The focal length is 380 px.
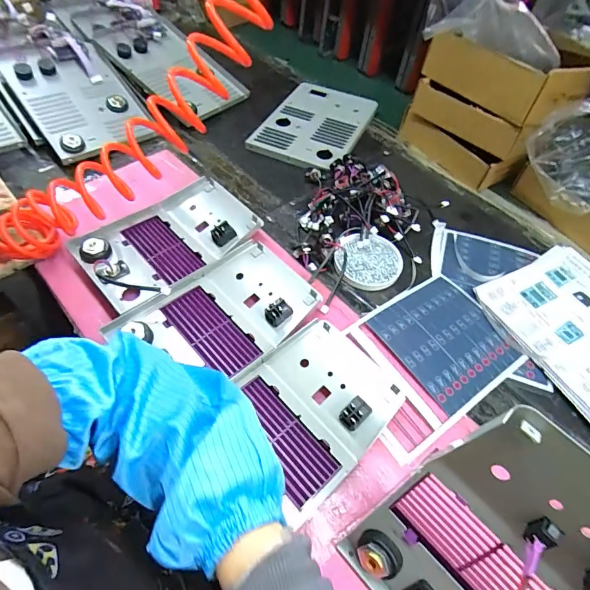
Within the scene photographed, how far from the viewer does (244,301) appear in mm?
501

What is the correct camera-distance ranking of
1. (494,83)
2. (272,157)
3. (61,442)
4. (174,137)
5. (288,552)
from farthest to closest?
1. (272,157)
2. (494,83)
3. (174,137)
4. (61,442)
5. (288,552)

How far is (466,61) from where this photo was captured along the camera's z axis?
642 millimetres

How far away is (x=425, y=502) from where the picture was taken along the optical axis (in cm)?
30.8

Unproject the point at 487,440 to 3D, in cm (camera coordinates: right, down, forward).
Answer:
(12.3, 9.3, 24.3)

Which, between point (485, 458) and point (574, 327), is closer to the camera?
point (485, 458)

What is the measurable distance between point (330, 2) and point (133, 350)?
0.980 metres

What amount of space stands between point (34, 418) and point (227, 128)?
68.0 cm

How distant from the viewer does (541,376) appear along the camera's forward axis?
1.587 ft

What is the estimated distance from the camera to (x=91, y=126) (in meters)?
0.757

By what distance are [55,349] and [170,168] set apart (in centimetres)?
49.4

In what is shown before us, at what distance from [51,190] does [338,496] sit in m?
0.509

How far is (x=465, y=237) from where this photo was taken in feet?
2.036

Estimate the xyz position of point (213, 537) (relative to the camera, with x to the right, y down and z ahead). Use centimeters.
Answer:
(-5.2, 15.3, 24.0)

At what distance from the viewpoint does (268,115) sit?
2.587ft

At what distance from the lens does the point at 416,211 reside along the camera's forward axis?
0.598m

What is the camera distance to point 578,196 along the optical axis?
619 mm

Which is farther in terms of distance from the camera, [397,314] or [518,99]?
[518,99]

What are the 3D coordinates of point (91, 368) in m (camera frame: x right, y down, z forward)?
(-0.155, 0.056, 0.290)

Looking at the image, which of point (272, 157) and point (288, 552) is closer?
point (288, 552)

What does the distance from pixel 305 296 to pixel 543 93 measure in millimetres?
465

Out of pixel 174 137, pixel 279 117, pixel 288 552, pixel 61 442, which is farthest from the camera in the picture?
pixel 279 117

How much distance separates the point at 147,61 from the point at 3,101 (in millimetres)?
293
